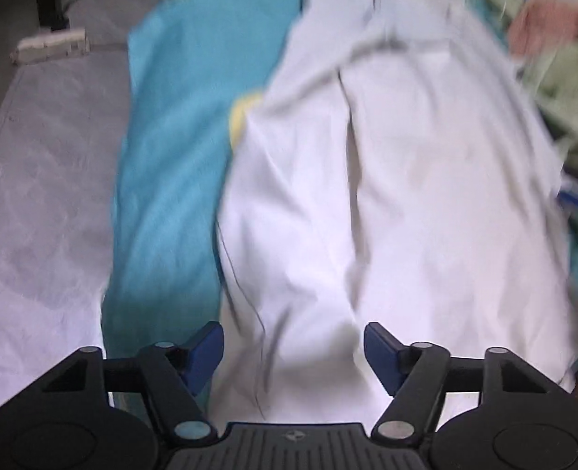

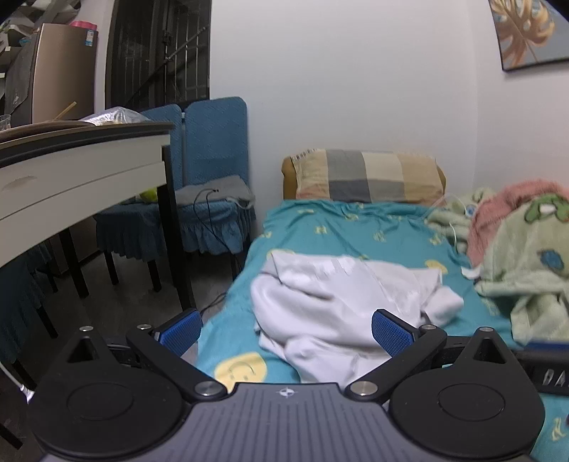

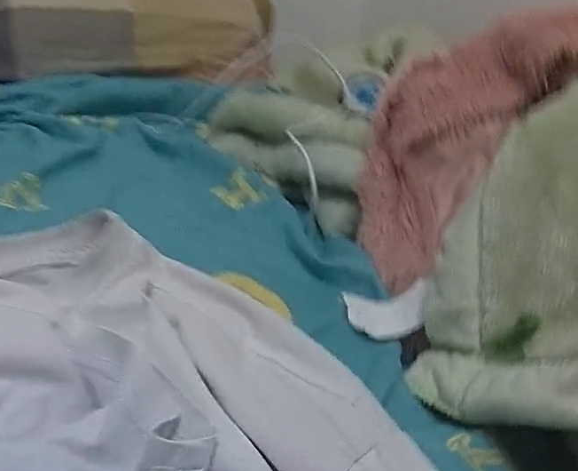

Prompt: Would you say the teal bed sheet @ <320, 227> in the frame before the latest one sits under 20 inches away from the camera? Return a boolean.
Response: false

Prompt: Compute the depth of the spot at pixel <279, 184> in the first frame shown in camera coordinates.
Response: 8 inches

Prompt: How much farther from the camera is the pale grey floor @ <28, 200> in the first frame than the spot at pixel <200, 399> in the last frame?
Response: 8 inches

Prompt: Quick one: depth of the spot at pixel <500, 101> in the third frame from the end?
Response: 14 inches

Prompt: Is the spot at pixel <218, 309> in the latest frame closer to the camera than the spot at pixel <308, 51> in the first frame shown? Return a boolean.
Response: false

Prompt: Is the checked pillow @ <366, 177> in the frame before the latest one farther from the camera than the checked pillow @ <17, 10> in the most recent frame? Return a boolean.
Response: true

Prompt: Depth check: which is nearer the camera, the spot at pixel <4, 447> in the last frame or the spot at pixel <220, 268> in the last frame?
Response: the spot at pixel <4, 447> in the last frame

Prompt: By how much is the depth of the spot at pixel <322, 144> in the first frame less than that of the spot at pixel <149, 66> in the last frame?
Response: 26 inches

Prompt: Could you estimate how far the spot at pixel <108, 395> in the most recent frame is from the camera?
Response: 10 inches

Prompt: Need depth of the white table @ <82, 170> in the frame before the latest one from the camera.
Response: 17 inches

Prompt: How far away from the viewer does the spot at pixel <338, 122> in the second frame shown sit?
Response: 51 inches

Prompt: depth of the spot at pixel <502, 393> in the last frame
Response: 14 inches

